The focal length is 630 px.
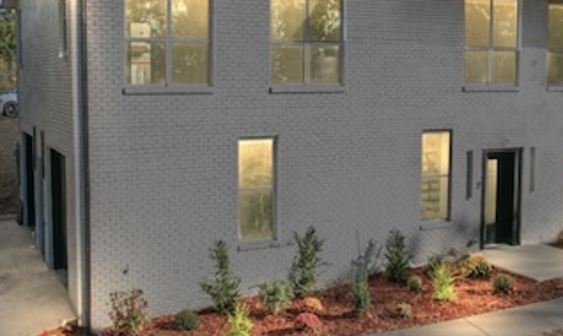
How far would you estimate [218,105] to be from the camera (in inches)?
421

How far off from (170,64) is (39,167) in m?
4.87

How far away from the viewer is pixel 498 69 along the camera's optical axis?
1347 cm

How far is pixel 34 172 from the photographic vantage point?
49.2 ft

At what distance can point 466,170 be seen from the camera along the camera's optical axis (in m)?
13.2

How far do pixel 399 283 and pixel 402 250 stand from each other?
712mm

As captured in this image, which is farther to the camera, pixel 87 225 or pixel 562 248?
pixel 562 248

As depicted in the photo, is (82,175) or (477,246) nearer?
(82,175)

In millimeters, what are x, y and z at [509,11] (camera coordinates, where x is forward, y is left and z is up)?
(13428, -5033, 3462)

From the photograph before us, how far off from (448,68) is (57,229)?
28.2ft

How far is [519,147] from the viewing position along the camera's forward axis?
541 inches

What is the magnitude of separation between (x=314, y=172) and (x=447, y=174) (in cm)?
325

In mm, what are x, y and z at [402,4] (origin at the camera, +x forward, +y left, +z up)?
(12026, -2392, 3226)

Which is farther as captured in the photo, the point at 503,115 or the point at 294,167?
the point at 503,115

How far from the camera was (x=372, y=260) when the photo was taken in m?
12.3

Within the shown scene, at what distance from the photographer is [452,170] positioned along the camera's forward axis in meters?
13.0

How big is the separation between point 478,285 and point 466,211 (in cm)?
192

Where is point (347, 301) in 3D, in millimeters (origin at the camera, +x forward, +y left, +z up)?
(11208, -1179, -2328)

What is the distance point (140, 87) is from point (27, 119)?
656 cm

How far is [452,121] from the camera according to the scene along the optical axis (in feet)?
42.2

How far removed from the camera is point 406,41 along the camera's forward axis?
12131 millimetres
